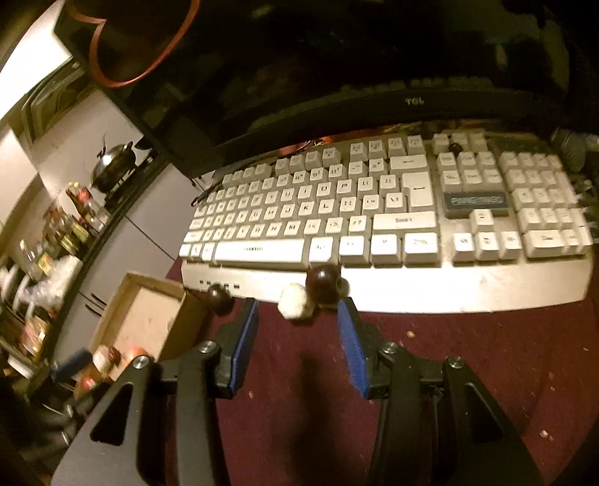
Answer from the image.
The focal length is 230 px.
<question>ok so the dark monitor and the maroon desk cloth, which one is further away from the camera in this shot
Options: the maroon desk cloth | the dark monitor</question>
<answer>the dark monitor</answer>
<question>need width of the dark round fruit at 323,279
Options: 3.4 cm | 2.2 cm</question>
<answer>2.2 cm</answer>
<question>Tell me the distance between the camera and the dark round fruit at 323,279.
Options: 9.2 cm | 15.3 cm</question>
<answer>15.3 cm</answer>
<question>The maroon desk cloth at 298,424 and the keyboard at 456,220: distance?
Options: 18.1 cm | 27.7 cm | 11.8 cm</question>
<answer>18.1 cm</answer>
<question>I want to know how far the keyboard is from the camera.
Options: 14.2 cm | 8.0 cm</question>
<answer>14.2 cm</answer>
